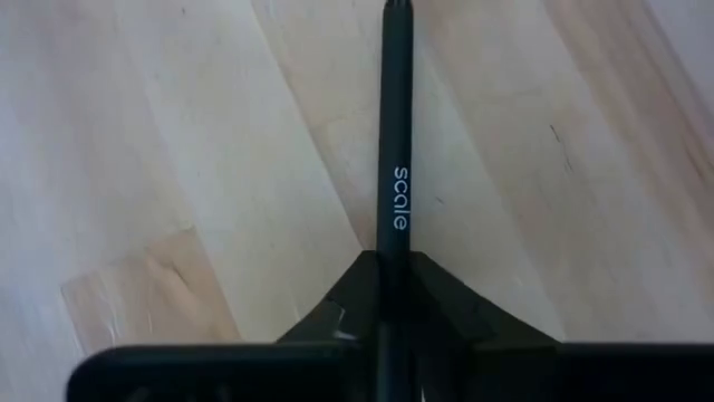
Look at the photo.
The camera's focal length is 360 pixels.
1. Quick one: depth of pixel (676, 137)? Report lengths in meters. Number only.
0.072
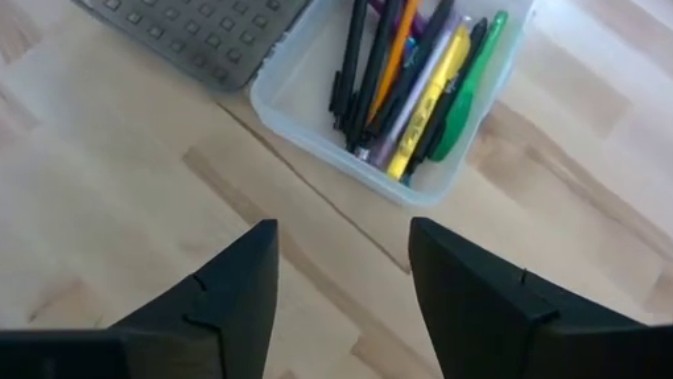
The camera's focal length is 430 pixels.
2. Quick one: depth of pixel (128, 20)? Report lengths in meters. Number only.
0.284
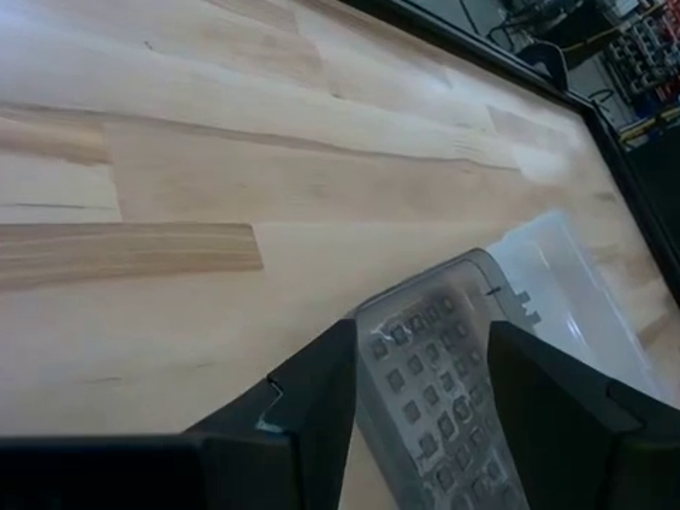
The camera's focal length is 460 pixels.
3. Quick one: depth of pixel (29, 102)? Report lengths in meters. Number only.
0.167
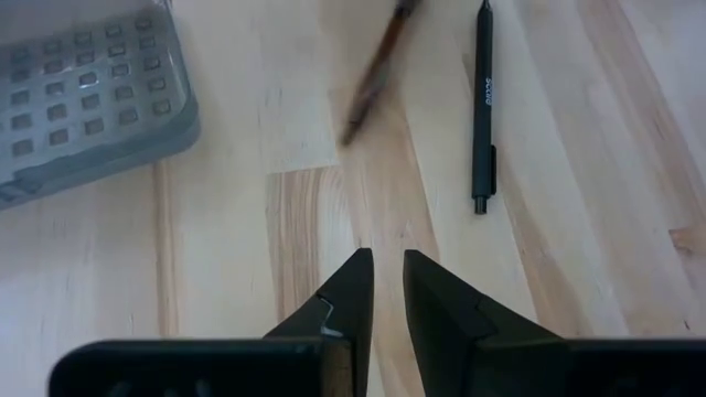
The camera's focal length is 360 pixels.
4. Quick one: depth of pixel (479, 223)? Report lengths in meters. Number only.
0.194
